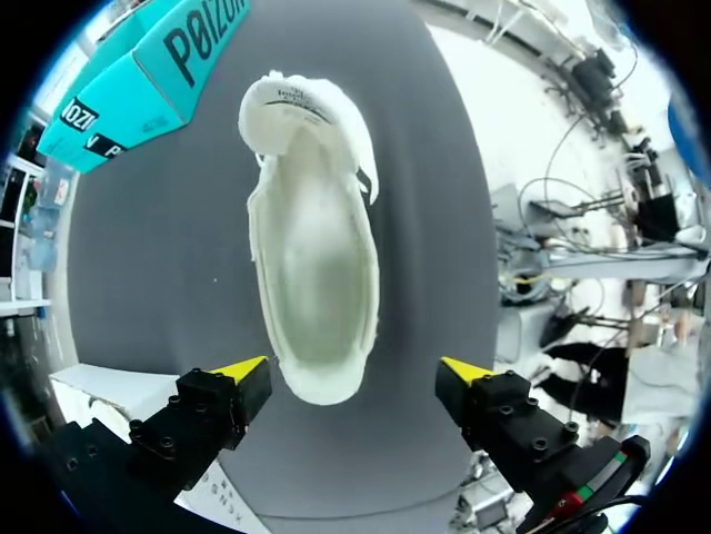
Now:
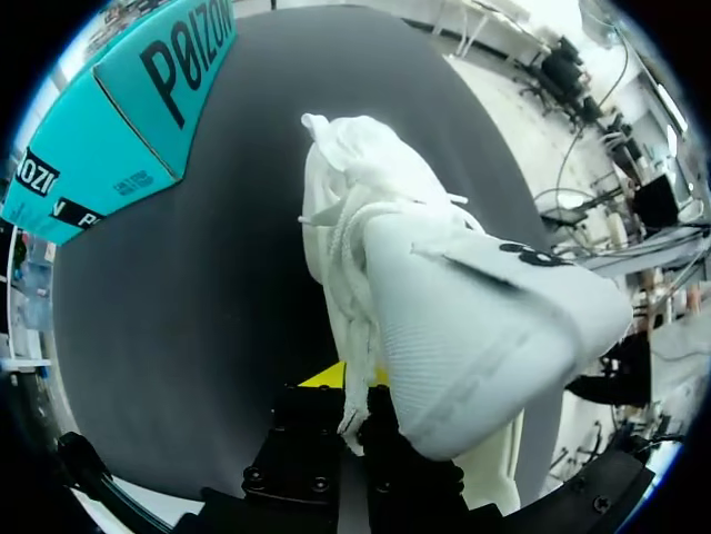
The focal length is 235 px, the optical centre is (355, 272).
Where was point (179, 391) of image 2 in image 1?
[158, 267]
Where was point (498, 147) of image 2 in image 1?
[454, 112]
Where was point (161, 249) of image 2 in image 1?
[167, 169]
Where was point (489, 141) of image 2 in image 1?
[445, 106]
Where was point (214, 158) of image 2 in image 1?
[214, 109]
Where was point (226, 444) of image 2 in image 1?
[179, 311]
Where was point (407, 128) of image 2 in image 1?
[365, 95]
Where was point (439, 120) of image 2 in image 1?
[396, 86]
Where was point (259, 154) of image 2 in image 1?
hidden
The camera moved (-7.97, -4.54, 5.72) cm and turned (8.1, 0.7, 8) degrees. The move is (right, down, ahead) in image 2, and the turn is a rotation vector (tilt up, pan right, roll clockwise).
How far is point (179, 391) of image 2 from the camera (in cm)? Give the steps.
Same point in image 1: (158, 267)
Lens distortion: too large to triangulate
Estimated depth ≈ 13.6 cm
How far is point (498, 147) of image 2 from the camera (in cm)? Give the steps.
Same point in image 1: (454, 112)
Lens distortion: too large to triangulate
Estimated depth ≈ 23.5 cm
